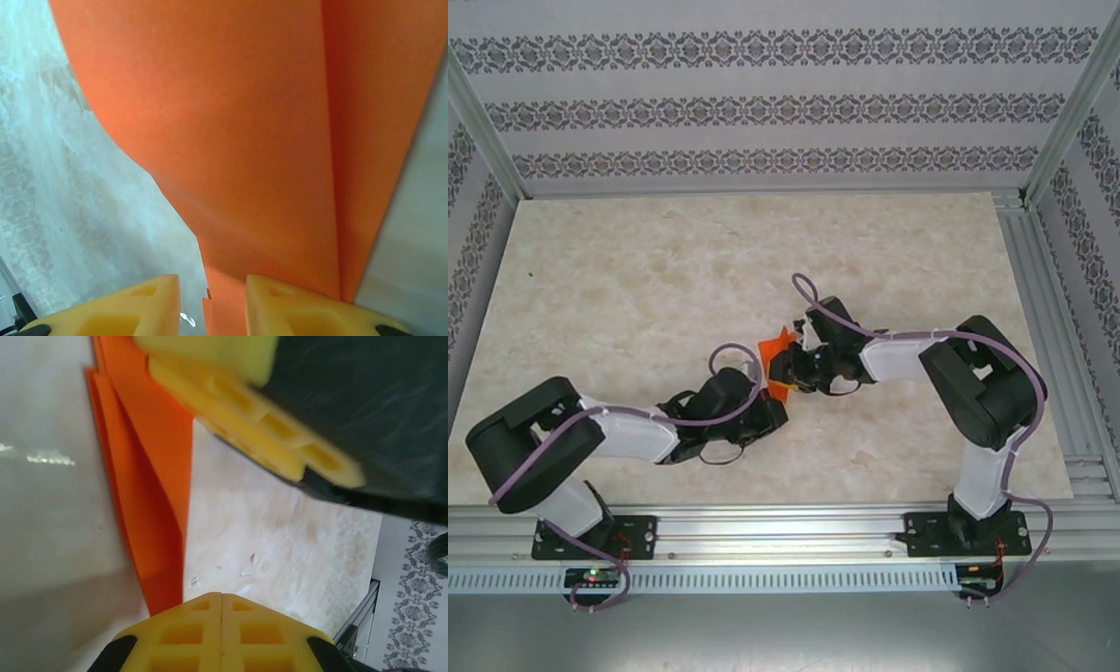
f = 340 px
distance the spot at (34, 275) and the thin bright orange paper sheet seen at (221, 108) 33.1 centimeters.
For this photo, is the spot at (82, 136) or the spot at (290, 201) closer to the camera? The spot at (290, 201).
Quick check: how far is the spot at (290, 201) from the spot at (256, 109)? 2.2 centimeters.
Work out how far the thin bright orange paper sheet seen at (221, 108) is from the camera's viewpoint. 7.8 centimeters.
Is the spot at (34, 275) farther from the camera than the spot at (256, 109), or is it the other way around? The spot at (34, 275).
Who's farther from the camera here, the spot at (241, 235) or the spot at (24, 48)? The spot at (24, 48).
